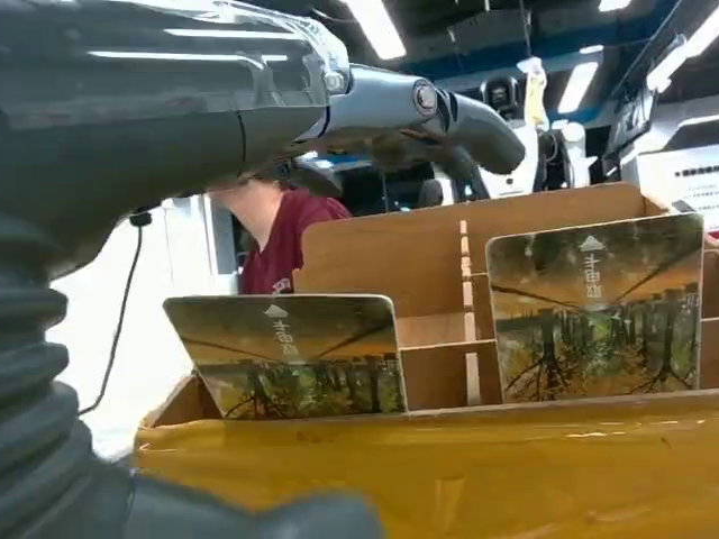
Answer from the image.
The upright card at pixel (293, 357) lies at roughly 10.1 cm from the camera.
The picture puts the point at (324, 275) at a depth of 26.1 cm.
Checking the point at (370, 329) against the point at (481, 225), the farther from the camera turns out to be the point at (481, 225).
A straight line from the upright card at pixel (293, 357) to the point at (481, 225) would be 15.9 cm long.
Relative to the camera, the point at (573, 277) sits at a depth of 9.7 cm.
